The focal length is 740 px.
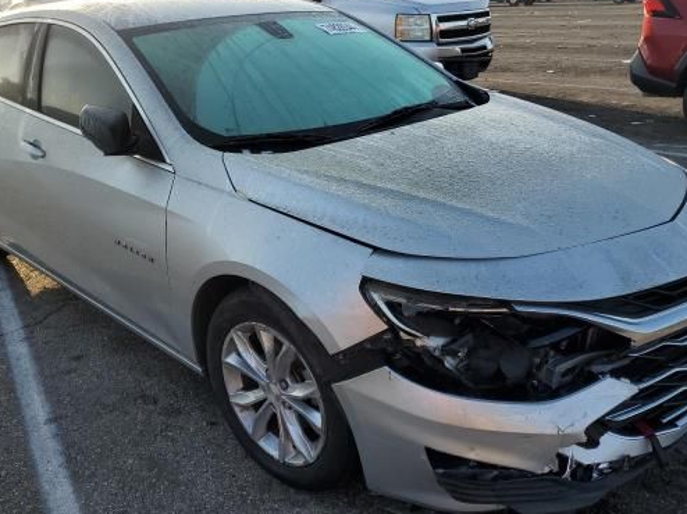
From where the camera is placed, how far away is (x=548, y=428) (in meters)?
2.04

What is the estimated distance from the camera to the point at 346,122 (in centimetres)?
313

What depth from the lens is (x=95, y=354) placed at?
12.6 feet

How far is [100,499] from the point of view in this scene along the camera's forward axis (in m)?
2.79

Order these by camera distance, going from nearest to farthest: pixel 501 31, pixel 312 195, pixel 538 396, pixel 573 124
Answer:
pixel 538 396, pixel 312 195, pixel 573 124, pixel 501 31

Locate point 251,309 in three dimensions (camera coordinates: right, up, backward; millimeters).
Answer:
(-320, -180, -2548)

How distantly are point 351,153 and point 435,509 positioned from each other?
4.31ft

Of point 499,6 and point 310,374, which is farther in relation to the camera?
point 499,6

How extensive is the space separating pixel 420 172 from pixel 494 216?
40cm

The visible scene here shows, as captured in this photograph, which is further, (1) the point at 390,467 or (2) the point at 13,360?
(2) the point at 13,360

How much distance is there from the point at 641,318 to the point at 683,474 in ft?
3.13

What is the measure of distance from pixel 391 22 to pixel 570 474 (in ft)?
25.7

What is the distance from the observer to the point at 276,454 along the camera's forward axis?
2759mm

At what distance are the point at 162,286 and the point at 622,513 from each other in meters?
1.90

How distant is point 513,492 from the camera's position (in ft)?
6.89

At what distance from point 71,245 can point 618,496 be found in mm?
2620

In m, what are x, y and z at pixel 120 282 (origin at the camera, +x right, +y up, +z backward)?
(-1.00, -0.11, -3.28)

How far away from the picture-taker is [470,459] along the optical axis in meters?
2.15

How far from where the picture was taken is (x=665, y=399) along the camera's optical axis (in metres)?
2.27

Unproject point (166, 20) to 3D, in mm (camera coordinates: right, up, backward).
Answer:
(-834, 1115, -3441)

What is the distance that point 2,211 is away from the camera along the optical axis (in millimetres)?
4178

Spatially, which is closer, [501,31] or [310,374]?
[310,374]

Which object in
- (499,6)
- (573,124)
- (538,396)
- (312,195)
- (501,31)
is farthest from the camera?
(499,6)
